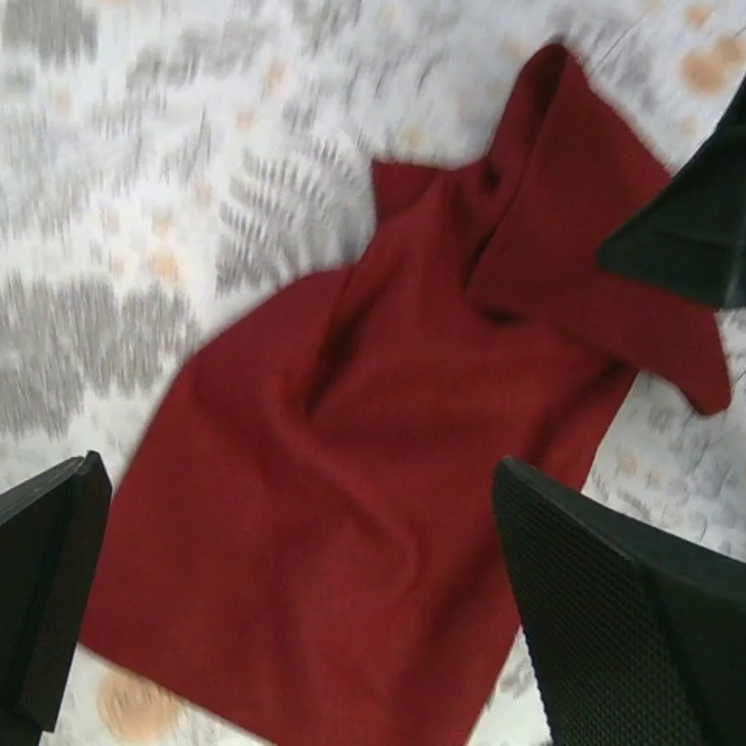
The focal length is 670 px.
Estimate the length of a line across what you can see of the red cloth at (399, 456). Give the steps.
Actual span ≈ 41.1 cm
Edges: (205, 706), (642, 146)
Span in pixels = sqrt((642 - 205)^2 + (706 - 146)^2) = 710 px
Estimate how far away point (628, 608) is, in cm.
8.5
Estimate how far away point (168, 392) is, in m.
0.36
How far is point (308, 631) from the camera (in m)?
0.33
